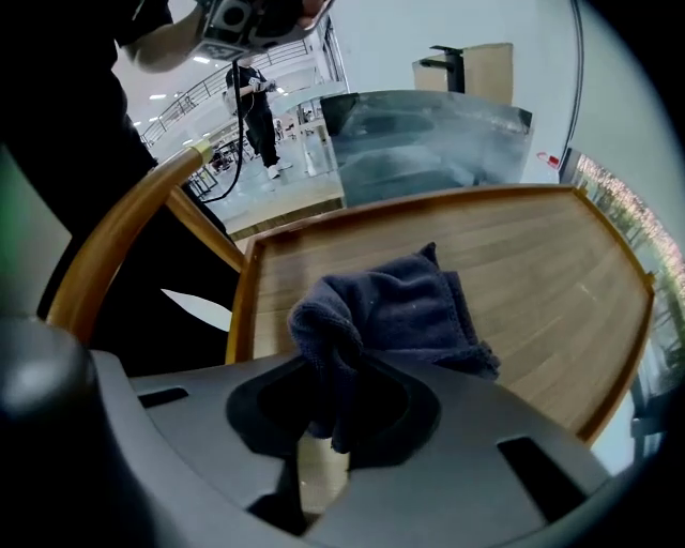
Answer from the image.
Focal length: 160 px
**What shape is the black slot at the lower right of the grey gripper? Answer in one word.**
rectangular

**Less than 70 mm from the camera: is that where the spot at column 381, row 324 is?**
no

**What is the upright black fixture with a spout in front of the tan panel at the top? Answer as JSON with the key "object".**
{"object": "faucet"}

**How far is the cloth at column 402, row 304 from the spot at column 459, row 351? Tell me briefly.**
roughly 59 mm

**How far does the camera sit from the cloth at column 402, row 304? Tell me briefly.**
Its depth is about 117 mm.

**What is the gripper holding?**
a dark blue cloth

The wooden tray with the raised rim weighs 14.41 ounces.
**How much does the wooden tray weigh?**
14.41 ounces

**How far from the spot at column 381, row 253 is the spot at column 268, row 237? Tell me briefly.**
Around 131 mm, point to point.

